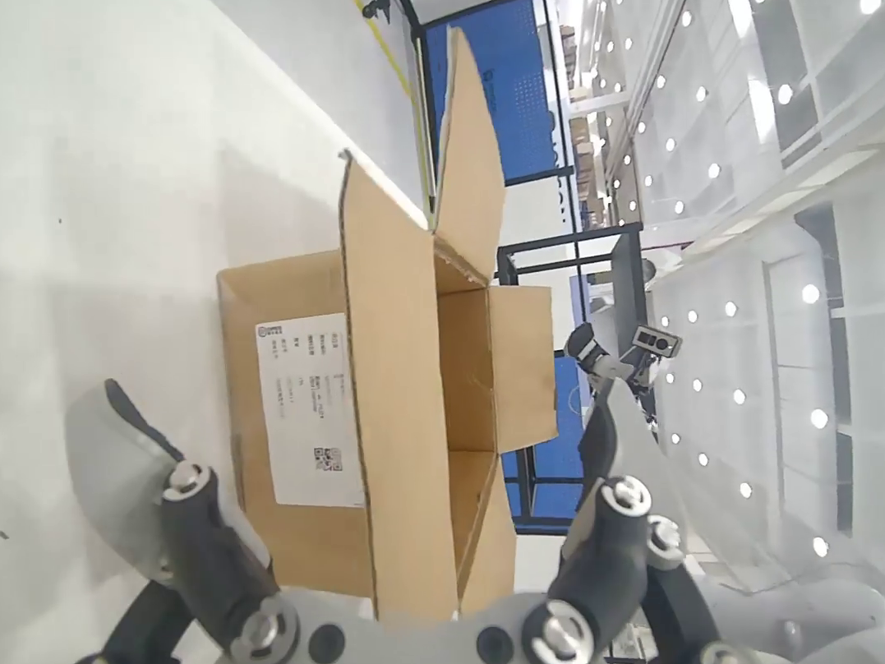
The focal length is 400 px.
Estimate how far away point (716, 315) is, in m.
5.65
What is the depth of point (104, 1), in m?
0.20
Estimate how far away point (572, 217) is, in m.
2.91
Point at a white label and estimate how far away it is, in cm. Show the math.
Pixel: (302, 356)
Edges: (299, 319), (319, 505)
Apparent size = sqrt((319 - 299)^2 + (505 - 319)^2) = 187 px
Physical size ≈ 12.3 cm
Distance from the camera = focal length * physical size / apparent size = 400 * 12.3 / 187 = 26.3 cm
